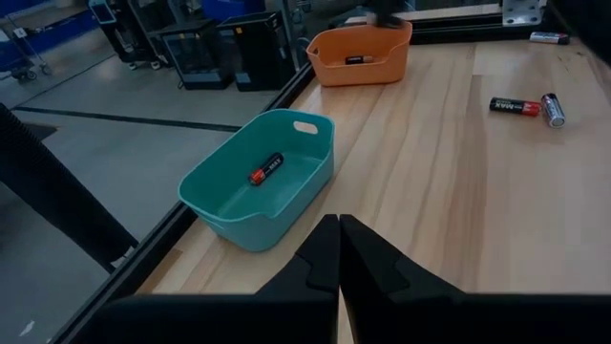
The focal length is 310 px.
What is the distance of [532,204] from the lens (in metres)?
0.26

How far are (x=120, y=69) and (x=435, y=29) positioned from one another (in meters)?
4.23

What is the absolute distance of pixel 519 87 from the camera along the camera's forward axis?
38.7 centimetres

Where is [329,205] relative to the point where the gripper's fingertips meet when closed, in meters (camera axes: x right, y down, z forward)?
(0.012, 0.012, 0.201)

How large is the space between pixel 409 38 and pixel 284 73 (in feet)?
6.97

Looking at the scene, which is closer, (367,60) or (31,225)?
(367,60)

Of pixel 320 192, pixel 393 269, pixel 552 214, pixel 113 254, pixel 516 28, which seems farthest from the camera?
pixel 113 254

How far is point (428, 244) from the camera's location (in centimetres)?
25.6

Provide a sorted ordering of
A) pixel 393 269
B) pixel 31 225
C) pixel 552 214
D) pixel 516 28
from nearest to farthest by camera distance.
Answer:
pixel 393 269, pixel 552 214, pixel 516 28, pixel 31 225

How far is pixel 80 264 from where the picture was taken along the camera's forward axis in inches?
58.95

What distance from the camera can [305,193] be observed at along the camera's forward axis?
29.5 centimetres

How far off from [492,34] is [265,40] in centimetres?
203.4

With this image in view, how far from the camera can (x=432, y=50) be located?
51.7cm

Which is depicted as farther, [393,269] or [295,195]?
[295,195]

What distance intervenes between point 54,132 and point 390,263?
11.712 feet

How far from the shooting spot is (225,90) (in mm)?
2652

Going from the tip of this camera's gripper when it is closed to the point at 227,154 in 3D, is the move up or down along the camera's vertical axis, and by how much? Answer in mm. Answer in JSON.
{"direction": "up", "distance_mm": 41}

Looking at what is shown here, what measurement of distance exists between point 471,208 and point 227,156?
242 mm

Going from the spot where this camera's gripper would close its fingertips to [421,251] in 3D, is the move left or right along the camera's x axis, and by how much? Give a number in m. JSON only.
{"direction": "right", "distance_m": 0.083}

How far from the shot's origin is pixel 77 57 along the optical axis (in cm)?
416.7

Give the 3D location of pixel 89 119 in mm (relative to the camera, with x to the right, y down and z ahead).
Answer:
(-1999, -503, 2803)

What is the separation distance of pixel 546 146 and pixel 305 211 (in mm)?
249

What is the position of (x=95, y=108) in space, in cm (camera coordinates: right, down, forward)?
(-207.0, -64.9, 299.5)

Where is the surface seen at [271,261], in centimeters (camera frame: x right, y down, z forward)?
(-3.2, 7.7, 27.7)

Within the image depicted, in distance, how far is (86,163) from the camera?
2213mm

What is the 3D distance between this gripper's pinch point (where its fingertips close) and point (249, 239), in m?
0.17
